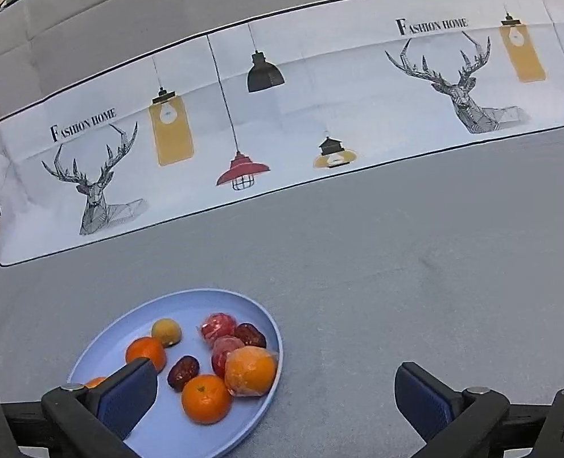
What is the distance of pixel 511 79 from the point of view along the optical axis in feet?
2.045

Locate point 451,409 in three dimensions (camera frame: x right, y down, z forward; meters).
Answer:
(0.041, 0.043, 0.090)

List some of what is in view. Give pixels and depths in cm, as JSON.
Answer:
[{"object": "grey cloth", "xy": [480, 283], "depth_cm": 35.1}]

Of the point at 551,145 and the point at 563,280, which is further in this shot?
the point at 551,145

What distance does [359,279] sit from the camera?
400mm

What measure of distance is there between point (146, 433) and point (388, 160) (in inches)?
18.17

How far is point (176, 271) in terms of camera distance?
0.490m

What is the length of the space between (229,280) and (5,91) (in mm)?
593

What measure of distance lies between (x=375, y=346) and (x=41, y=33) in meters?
0.757

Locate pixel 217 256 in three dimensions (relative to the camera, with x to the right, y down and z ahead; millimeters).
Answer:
(-75, 31, 493)

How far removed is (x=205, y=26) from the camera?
2.113ft

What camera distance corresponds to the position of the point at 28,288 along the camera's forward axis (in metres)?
0.546

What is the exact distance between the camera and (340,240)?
458mm

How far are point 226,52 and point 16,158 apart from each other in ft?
1.419

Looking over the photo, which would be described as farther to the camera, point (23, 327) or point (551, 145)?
point (551, 145)

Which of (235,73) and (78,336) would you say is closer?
(78,336)

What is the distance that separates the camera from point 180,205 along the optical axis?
0.623 metres

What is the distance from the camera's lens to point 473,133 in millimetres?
589
